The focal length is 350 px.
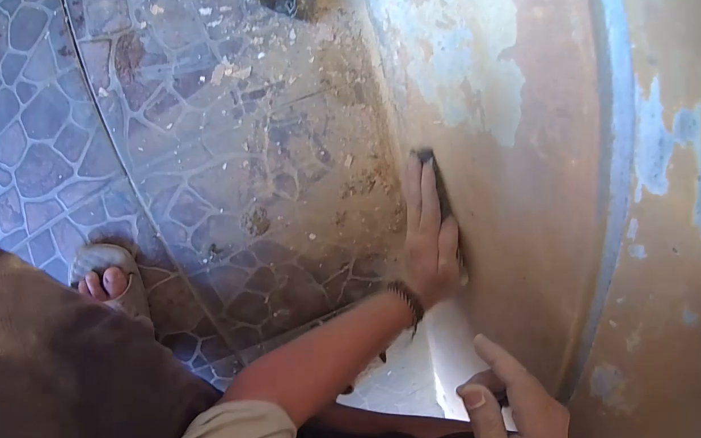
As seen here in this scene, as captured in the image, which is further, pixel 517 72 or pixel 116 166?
pixel 116 166

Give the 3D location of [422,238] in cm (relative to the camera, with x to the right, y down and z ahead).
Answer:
(7.6, 2.0, 36.4)

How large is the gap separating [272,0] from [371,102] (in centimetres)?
16.7

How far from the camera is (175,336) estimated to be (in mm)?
422

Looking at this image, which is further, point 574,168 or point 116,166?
point 116,166

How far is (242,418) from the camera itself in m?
0.192

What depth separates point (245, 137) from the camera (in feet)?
1.196

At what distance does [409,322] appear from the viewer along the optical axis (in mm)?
363

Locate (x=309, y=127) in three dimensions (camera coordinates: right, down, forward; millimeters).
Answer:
(-46, -104, 386)

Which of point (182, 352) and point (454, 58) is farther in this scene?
point (182, 352)

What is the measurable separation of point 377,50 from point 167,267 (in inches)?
14.12

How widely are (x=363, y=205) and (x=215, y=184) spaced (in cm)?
18.5

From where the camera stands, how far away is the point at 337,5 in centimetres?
34.1

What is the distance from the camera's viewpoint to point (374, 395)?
0.609 meters

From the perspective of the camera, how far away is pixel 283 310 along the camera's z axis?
0.467 metres

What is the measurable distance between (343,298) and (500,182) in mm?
299

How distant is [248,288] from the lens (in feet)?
1.426

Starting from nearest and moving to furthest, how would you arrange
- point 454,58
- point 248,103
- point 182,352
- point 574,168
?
point 574,168, point 454,58, point 248,103, point 182,352

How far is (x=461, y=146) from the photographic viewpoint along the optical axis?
0.304 m

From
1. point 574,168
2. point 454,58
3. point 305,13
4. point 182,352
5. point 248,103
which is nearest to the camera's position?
point 574,168

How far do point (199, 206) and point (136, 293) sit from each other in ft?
0.456

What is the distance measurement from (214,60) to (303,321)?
367mm

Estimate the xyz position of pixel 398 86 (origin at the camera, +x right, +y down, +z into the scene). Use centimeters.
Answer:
(5.3, -14.8, 36.7)
